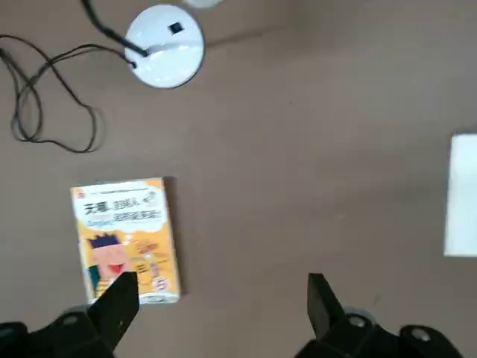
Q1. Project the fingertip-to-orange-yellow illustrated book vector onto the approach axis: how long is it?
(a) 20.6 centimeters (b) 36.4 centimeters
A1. b

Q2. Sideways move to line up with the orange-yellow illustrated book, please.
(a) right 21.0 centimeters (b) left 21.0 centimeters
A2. b

